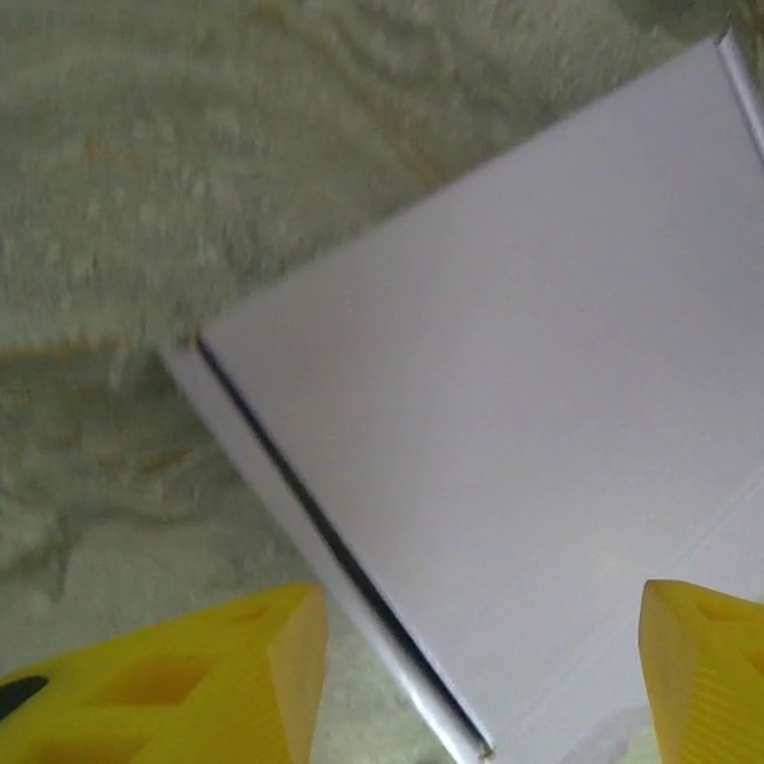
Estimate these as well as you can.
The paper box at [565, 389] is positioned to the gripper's right.
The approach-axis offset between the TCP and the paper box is 9.5 centimetres.
